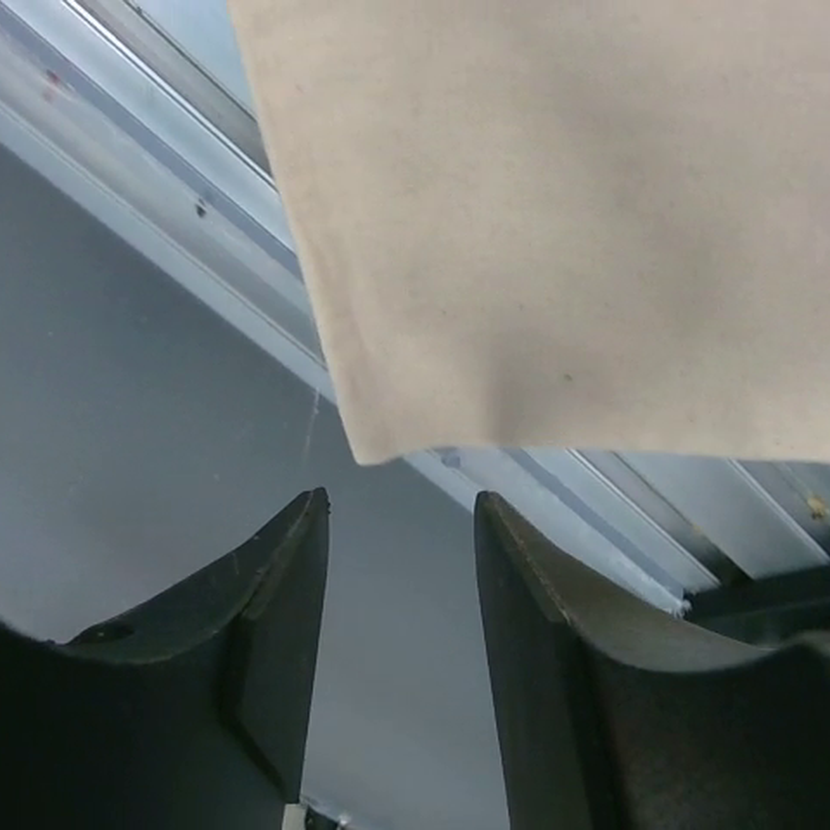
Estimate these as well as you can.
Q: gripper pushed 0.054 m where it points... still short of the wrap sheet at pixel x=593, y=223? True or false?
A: False
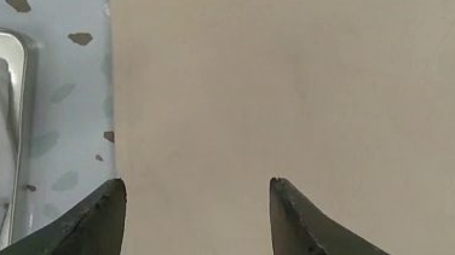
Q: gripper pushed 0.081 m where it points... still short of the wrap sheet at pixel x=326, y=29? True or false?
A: True
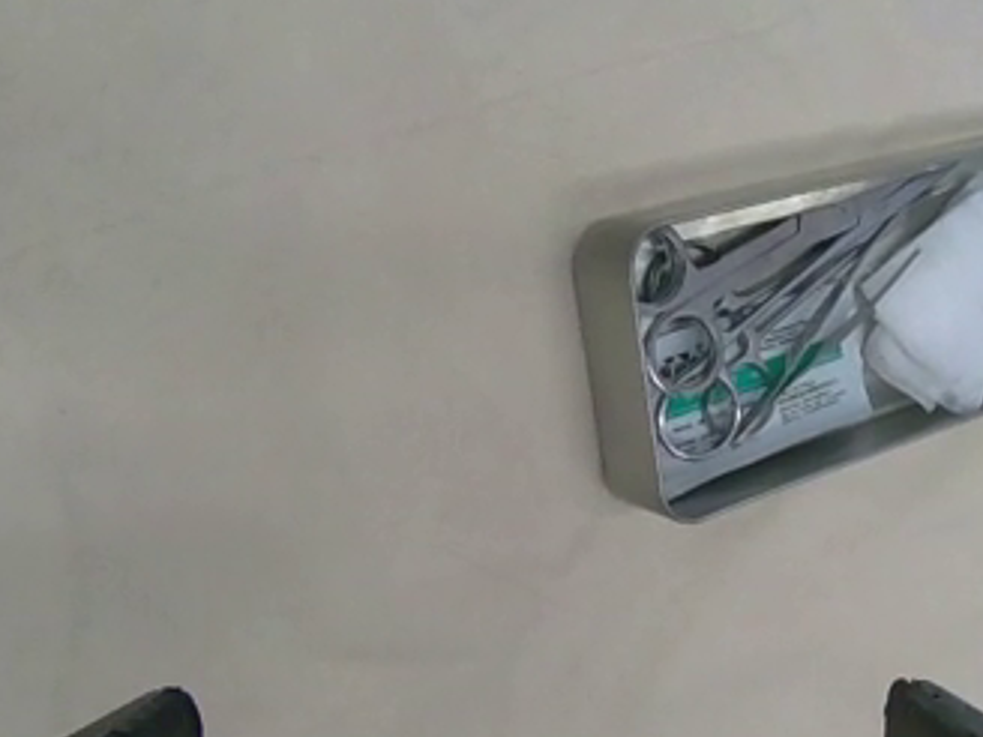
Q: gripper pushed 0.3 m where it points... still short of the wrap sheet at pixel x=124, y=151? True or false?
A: False
